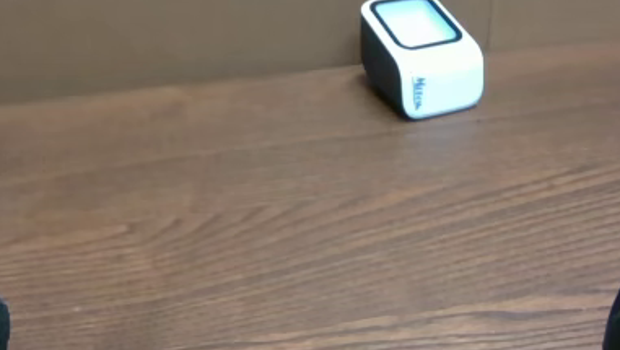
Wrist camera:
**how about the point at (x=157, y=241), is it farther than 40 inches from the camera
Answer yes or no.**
no

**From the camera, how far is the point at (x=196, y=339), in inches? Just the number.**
12.2

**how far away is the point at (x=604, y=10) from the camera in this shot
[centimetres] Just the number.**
64.8

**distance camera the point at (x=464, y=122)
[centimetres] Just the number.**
50.7

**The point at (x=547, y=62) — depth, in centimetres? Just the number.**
61.6

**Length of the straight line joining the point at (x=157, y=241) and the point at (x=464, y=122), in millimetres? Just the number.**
302

